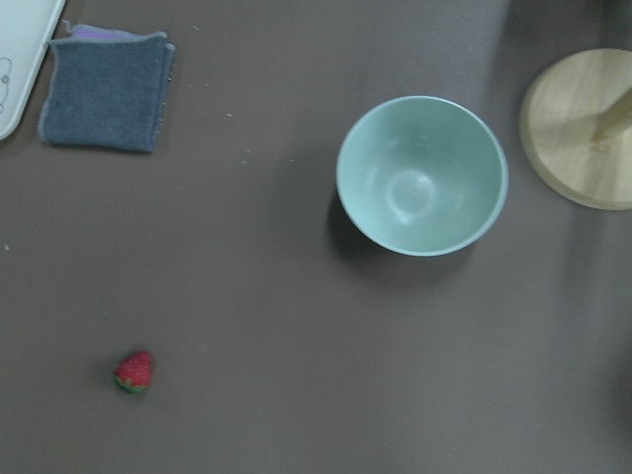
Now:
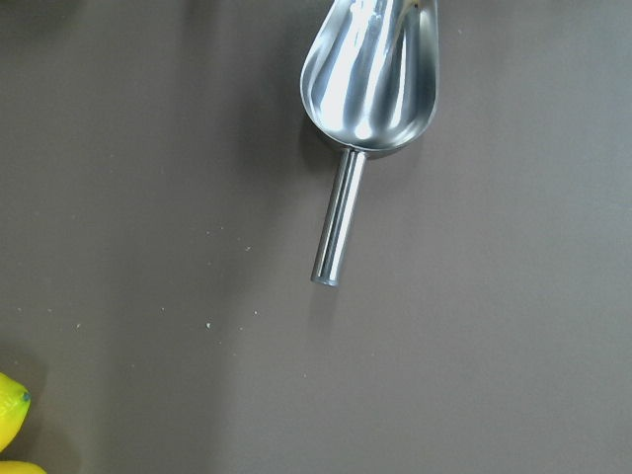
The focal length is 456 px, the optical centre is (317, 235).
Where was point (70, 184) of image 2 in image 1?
[447, 424]
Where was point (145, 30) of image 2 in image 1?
[526, 291]
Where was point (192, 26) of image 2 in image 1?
[569, 293]
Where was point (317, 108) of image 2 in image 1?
out of view
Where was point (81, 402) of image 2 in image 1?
out of view
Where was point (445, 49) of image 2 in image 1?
out of view
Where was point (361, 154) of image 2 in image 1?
out of view
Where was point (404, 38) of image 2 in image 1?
out of view
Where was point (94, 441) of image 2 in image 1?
out of view
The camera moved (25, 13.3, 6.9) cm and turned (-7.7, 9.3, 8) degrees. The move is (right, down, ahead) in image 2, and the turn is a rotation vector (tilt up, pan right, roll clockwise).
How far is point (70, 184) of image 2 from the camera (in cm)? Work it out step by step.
Match in image 1: (447, 424)
Lens distortion: small
Corrected for the turn = (447, 424) rotated by (7.7, -9.3, -8) degrees = (385, 337)
Parallax in x = 385 - 70 = 315 px
Pixels from centre = 385 - 317 = 68 px
Depth = (focal length · move right - pixels from centre · move ahead) / parallax = (456 · 25 - 68 · 6.9) / 315 = (11400 - 469.2) / 315 = 10930.8 / 315 = 34.7 cm
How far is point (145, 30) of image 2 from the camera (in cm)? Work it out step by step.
Match in image 1: (526, 291)
Lens distortion: small
Corrected for the turn = (526, 291) rotated by (7.7, -9.3, -8) degrees = (443, 205)
Parallax in x = 443 - 145 = 298 px
Pixels from centre = 443 - 317 = 126 px
Depth = (focal length · move right - pixels from centre · move ahead) / parallax = (456 · 25 - 126 · 6.9) / 298 = (11400 - 869.4) / 298 = 10530.6 / 298 = 35.3 cm
